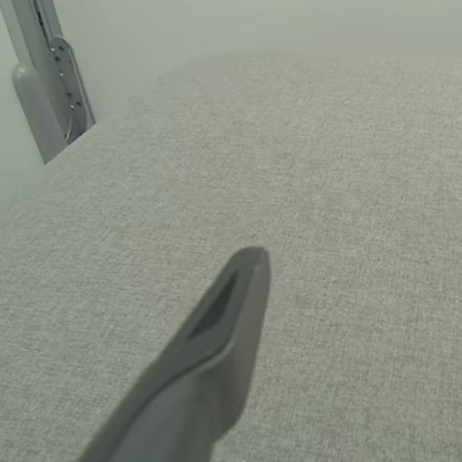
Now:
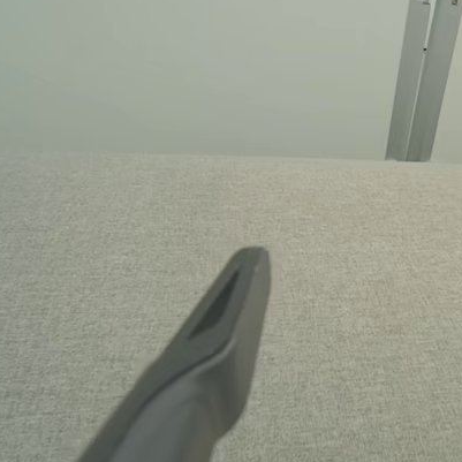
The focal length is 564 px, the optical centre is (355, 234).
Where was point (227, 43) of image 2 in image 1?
out of view
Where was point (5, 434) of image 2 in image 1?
out of view
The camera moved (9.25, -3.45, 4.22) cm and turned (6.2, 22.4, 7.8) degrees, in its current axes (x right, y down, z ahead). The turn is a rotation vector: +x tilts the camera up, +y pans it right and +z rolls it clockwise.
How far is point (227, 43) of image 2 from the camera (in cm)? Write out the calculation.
Match in image 1: out of view, so can't triangulate
Estimated depth ≈ 71.5 cm
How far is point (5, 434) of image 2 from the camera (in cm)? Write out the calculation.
Match in image 1: out of view, so can't triangulate
Estimated depth ≈ 22.0 cm
